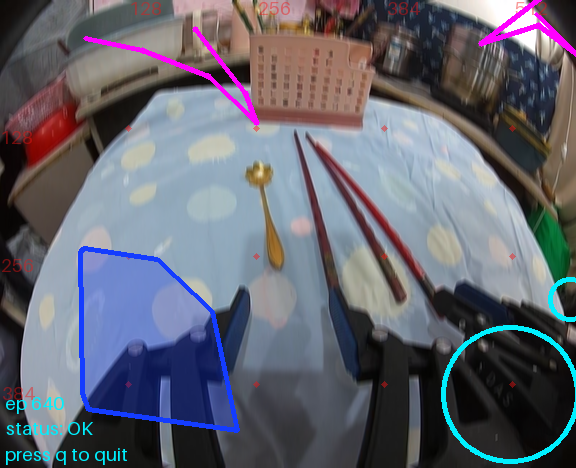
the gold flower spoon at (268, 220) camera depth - 187 millimeters
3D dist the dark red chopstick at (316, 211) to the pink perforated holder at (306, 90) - 205 millimeters
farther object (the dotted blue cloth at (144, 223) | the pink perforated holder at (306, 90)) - The pink perforated holder
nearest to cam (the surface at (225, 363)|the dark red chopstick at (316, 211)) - The surface at (225, 363)
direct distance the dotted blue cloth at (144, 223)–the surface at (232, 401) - 164 millimeters
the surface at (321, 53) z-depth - 225 millimeters
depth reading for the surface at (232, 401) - 97 millimeters
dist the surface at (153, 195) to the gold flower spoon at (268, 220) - 125 millimeters
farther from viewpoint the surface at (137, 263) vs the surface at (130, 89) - The surface at (130, 89)
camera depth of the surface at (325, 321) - 135 millimeters
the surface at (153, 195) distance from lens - 195 millimeters
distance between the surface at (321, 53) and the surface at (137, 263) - 325 millimeters
